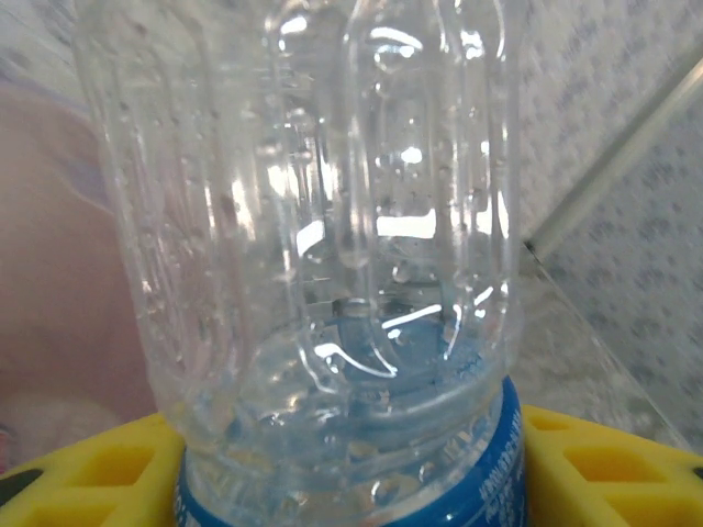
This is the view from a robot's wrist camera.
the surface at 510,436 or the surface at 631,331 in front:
the surface at 510,436
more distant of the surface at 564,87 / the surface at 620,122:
the surface at 620,122
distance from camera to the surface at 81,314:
11.7 in
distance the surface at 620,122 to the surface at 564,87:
7.8 in
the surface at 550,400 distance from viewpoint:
23.6 in
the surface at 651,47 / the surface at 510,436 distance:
28.1 in
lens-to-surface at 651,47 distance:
22.9 in
